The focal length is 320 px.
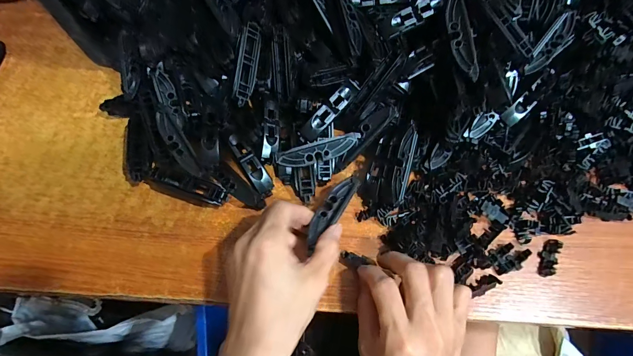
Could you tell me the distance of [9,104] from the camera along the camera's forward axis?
13.81 inches

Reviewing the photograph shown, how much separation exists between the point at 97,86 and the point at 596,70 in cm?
51.4

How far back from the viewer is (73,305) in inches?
14.70

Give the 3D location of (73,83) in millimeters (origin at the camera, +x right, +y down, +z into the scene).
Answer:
(-275, -107, 361)

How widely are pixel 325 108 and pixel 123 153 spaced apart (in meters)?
0.210

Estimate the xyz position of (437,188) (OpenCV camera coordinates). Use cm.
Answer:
(11.2, 1.0, 29.6)

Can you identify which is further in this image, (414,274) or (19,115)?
(19,115)

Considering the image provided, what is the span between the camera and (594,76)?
0.981ft

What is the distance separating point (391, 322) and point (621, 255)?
23.4cm

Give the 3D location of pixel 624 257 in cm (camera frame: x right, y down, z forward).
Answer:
(27.3, 7.1, 28.2)

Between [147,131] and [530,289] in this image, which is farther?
[147,131]

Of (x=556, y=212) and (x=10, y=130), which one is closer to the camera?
(x=556, y=212)

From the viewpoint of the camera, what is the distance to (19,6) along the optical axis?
40.8 cm

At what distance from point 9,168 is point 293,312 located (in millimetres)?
327

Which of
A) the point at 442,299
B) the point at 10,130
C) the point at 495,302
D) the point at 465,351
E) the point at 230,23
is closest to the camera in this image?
the point at 442,299

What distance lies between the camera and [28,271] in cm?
28.3

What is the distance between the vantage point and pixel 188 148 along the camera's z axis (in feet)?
1.002

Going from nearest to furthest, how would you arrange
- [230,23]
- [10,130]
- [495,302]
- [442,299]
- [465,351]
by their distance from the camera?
[442,299] → [495,302] → [230,23] → [10,130] → [465,351]

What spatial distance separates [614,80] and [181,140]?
0.413 meters

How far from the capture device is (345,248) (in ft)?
0.935

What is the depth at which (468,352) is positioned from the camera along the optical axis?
42.1 cm

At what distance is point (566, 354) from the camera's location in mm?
674

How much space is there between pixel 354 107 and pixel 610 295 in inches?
10.73
